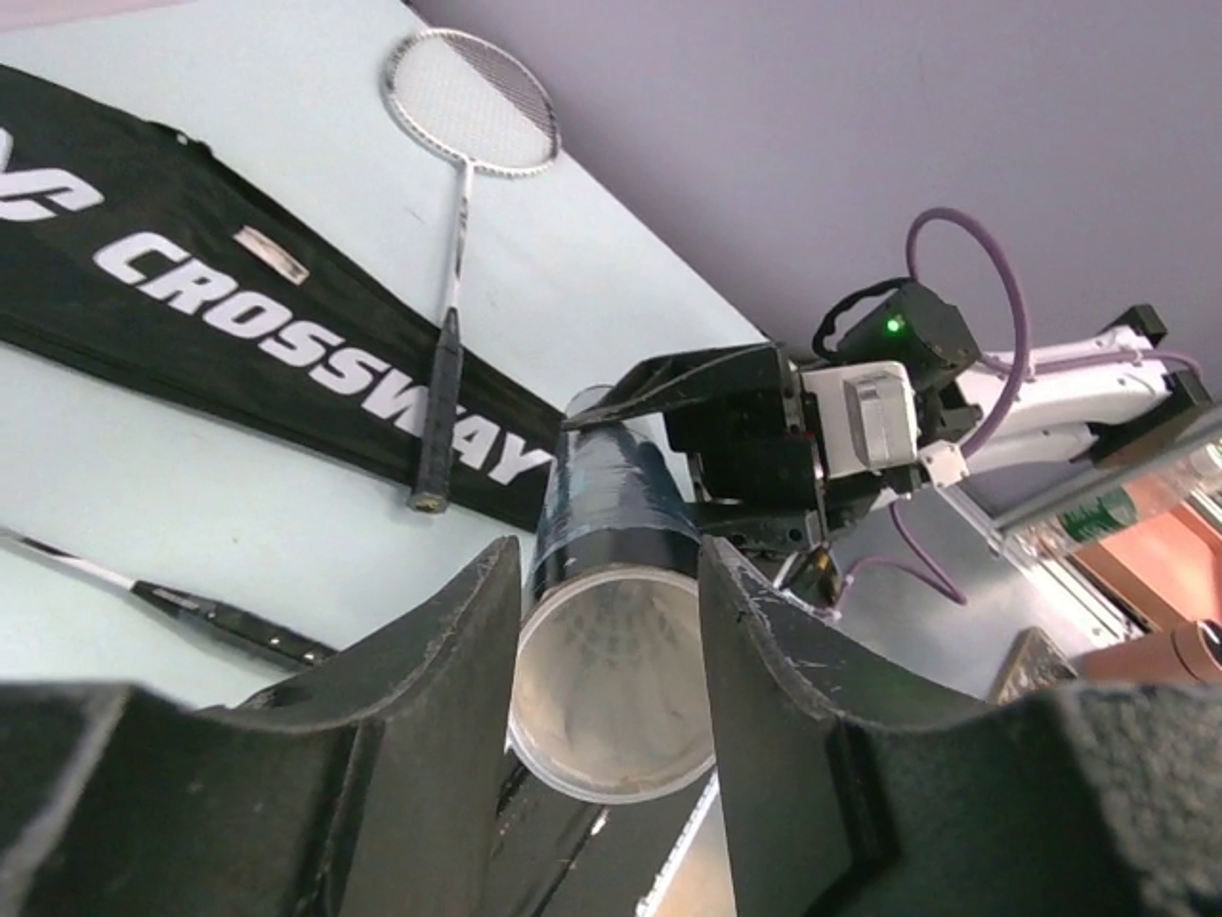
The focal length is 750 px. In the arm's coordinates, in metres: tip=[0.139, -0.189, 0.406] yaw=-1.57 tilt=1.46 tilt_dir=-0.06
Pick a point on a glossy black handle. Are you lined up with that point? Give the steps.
Glossy black handle: pixel (430, 495)
Where the gripper would land if lowered straight down: (329, 809)
Error right in the image: about 0.027 m
Error up in the image: about 0.211 m
Image right, in the arm's axes = (cos(yaw), sin(yaw)) = (cos(-1.57), sin(-1.57)) = (0.001, -1.000)
Image up, in the arm's axes = (-sin(yaw), cos(yaw)) = (1.000, 0.001)
Move = error right * image right + error up * image up = 0.027 * (0.001, -1.000) + 0.211 * (1.000, 0.001) = (0.211, -0.027) m
Target = tip + move = (0.139, -0.189) + (0.211, -0.027) = (0.350, -0.216) m
Length of the move = sqrt(0.211^2 + (-0.027)^2) = 0.213 m
Lined up (within 0.02 m)? 0.213 >= 0.02, so no
